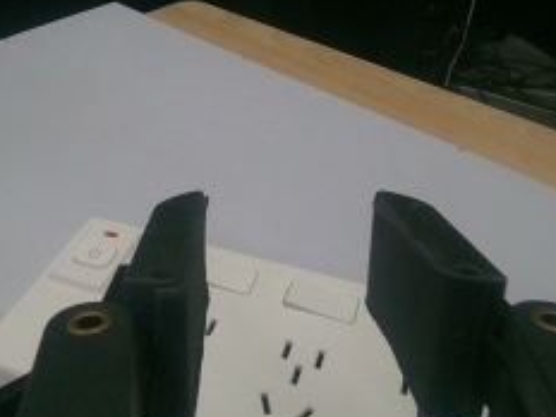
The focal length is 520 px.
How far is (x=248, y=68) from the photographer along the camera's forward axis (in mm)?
424

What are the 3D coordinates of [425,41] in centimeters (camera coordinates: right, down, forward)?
(45.8, -52.3, 167.1)

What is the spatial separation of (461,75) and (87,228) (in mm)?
1776

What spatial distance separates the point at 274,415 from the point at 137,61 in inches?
13.51

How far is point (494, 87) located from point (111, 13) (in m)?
1.523

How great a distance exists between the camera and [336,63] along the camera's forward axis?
18.61 inches

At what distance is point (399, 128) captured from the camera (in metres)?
0.359

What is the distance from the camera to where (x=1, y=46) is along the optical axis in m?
0.452

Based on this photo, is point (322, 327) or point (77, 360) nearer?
point (77, 360)

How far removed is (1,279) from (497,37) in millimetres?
2024

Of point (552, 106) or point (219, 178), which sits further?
point (552, 106)

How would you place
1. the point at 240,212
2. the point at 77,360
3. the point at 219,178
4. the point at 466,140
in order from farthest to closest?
the point at 466,140, the point at 219,178, the point at 240,212, the point at 77,360

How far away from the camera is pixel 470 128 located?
39.5cm

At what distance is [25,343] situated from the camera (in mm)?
194

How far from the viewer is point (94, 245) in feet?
0.760

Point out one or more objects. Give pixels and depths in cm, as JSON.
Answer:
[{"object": "sockets", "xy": [300, 387], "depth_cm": 18.7}, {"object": "red-marked switch", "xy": [94, 252], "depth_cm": 22.8}]

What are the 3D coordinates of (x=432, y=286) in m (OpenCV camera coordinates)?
(0.023, 0.012, 0.080)

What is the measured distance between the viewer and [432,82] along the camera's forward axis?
1.694m
